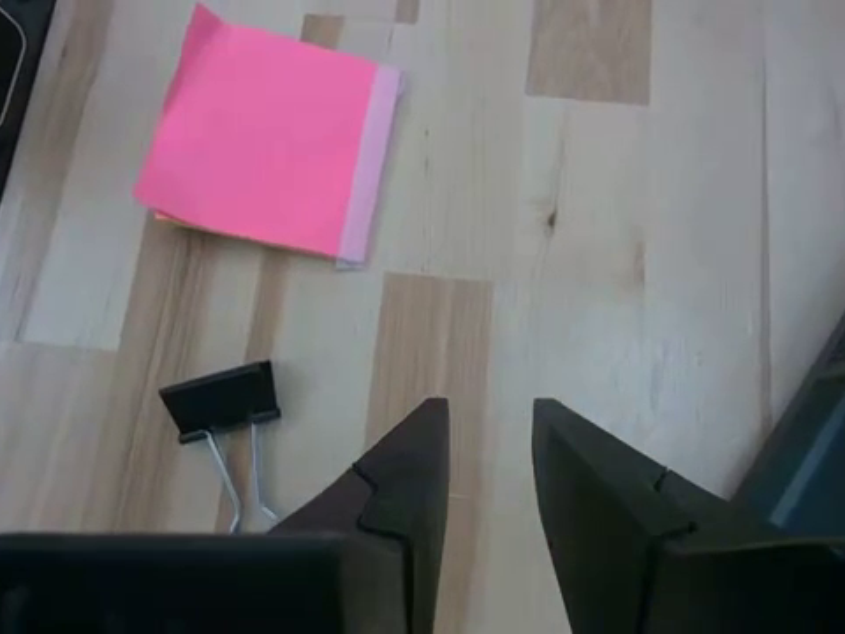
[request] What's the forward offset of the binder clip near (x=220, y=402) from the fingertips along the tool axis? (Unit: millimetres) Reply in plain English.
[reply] Along where the gripper points, the separation between its tips and the binder clip near (x=220, y=402) is 65 mm.
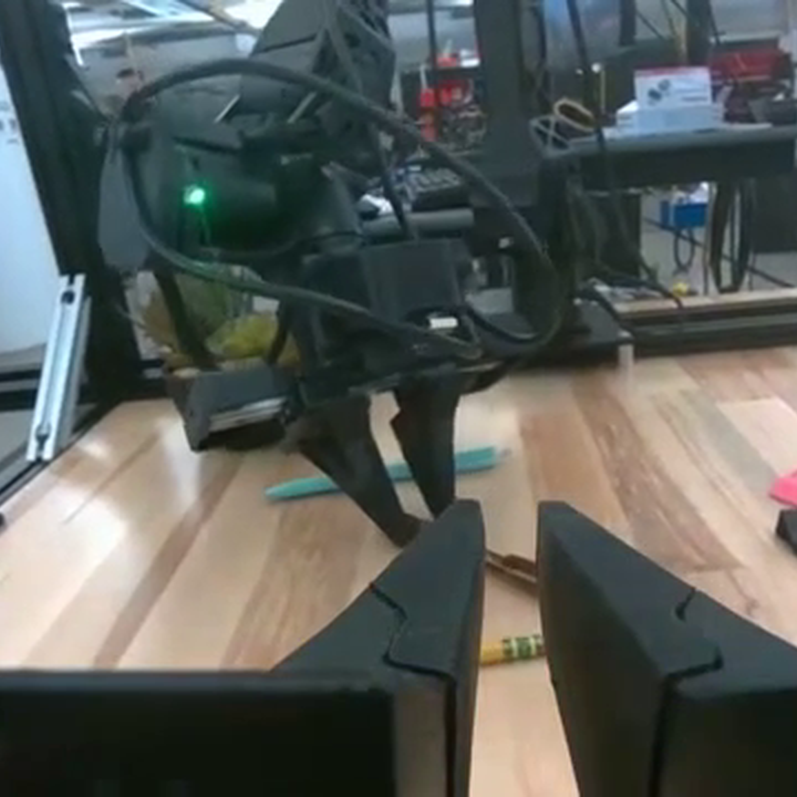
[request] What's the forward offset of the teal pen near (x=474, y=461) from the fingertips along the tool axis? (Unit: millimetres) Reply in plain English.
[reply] Along where the gripper points, the separation between its tips and the teal pen near (x=474, y=461) is 292 mm.
